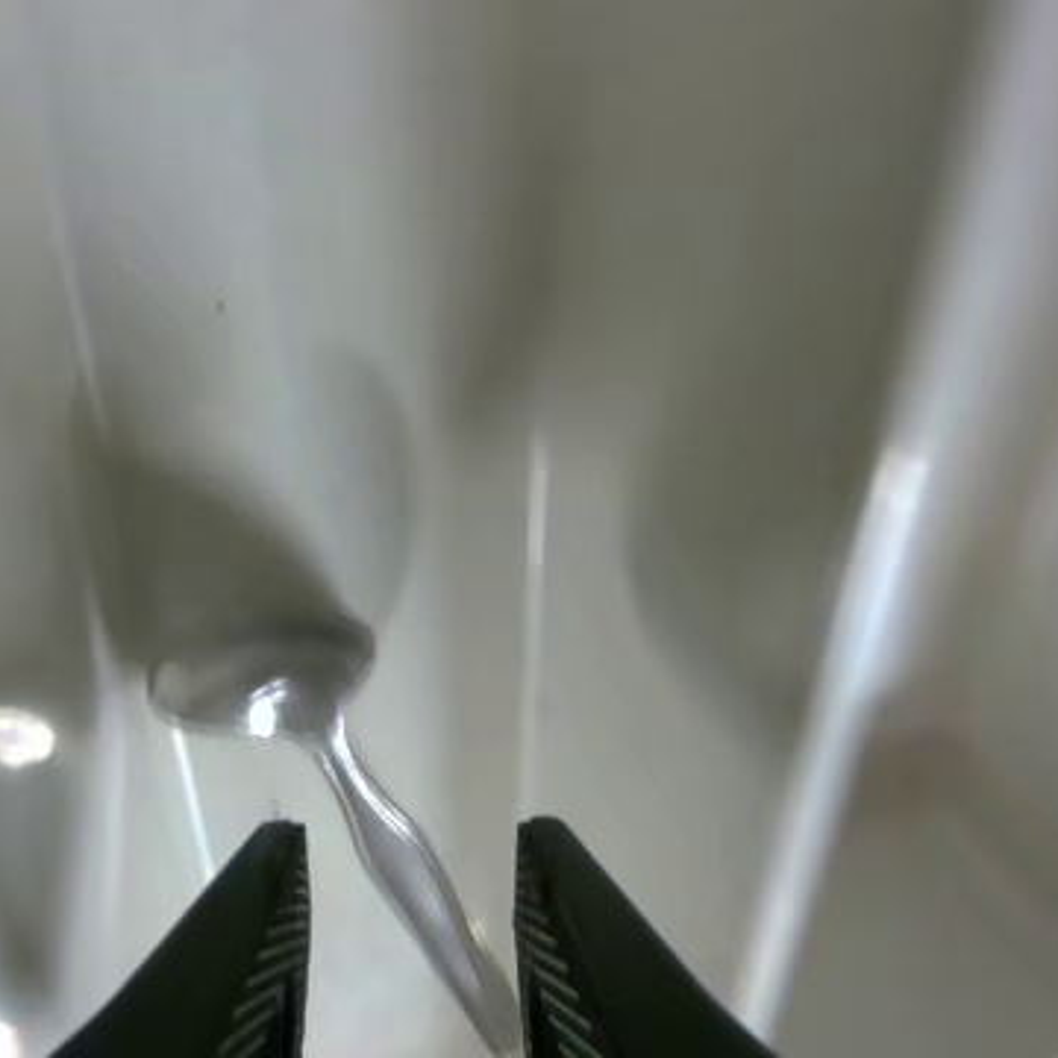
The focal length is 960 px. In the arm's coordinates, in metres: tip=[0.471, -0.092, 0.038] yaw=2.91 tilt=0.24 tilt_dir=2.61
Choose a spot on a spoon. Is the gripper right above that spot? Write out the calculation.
Spoon: pixel (271, 683)
Where the gripper would land: (346, 636)
Offset right in the picture ≈ -0.011 m
Offset up in the picture ≈ -0.007 m
Picture right, in the arm's axes = (cos(yaw), sin(yaw)) = (cos(2.91), sin(2.91)) = (-0.973, 0.230)
Picture up, in the arm's axes = (-sin(yaw), cos(yaw)) = (-0.230, -0.973)
Move = offset right × picture right + offset up × picture up = -0.011 × (-0.973, 0.230) + (-0.007) × (-0.230, -0.973) = (0.012, 0.004) m
New position = tip + move = (0.471, -0.092) + (0.012, 0.004) = (0.483, -0.088) m
Distance to move = √(0.012² + 0.004²) = 0.013 m
Lined up (within 0.02 m)? 0.013 < 0.02, so yes
